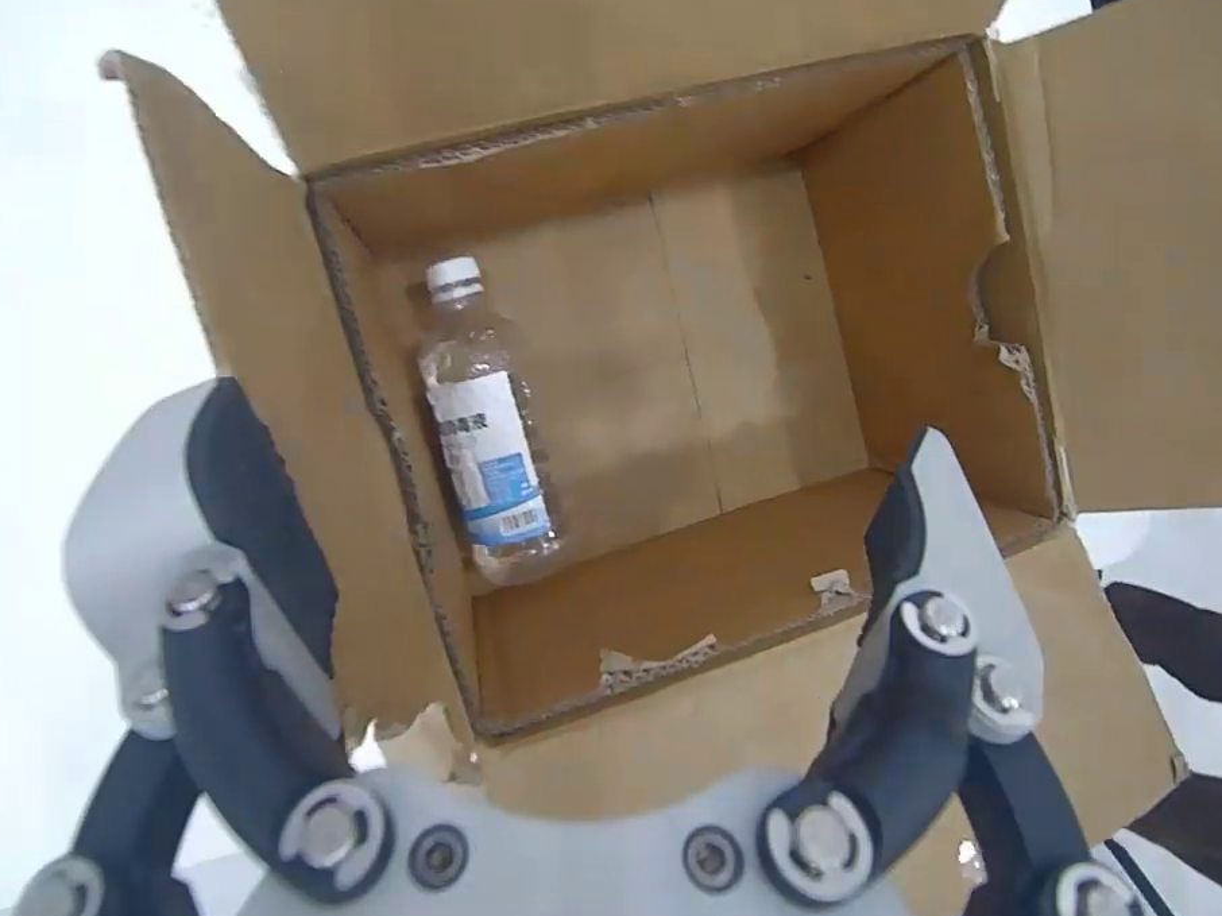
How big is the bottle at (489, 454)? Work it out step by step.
True size ≈ 19.1 cm
Opposite edges: (451, 258), (515, 582)
Apparent size = sqrt((515 - 451)^2 + (582 - 258)^2) = 330 px
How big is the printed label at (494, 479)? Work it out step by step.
True size ≈ 9.1 cm
Opposite edges: (467, 380), (511, 542)
Apparent size = sqrt((511 - 467)^2 + (542 - 380)^2) = 168 px
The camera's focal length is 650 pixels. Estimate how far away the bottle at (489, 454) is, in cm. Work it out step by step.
Distance = focal length * true size / apparent size = 650 * 19.1 / 330 = 37.6 cm
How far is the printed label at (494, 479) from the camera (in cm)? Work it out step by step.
Distance = focal length * true size / apparent size = 650 * 9.1 / 168 = 35.2 cm
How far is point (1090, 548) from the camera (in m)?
0.511
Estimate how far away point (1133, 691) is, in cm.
27.6
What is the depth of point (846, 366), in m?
0.451
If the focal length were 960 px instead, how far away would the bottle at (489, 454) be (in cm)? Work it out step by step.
Distance = focal length * true size / apparent size = 960 * 19.1 / 330 = 55.6 cm
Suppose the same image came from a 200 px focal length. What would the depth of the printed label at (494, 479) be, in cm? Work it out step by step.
Distance = focal length * true size / apparent size = 200 * 9.1 / 168 = 10.8 cm
